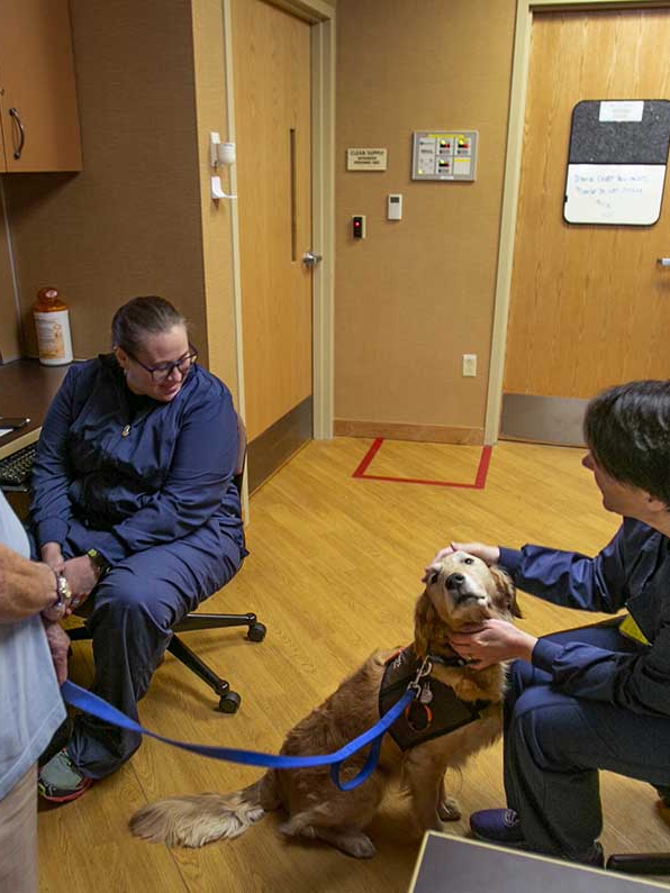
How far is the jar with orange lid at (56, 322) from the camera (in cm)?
293.4
